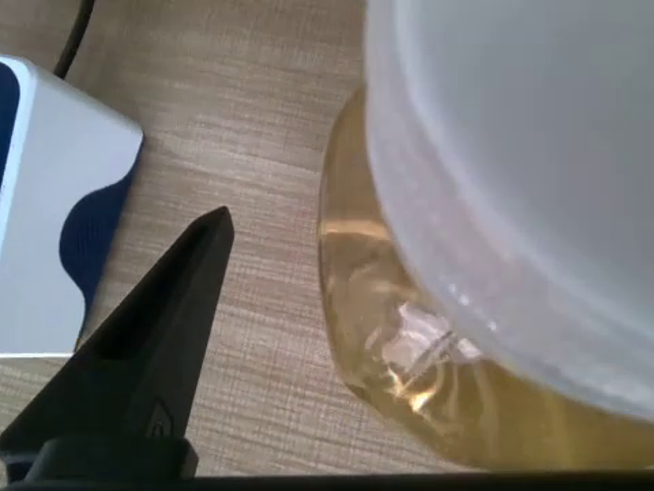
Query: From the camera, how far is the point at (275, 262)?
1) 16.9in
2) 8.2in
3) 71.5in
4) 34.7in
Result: 2) 8.2in
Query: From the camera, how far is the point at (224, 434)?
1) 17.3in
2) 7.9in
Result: 2) 7.9in
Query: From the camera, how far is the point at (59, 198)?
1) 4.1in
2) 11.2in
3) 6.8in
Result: 3) 6.8in
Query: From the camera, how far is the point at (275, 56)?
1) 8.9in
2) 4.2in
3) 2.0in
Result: 1) 8.9in
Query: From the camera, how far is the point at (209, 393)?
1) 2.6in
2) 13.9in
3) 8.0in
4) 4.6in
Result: 3) 8.0in
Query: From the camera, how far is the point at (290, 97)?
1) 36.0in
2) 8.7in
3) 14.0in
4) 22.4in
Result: 2) 8.7in
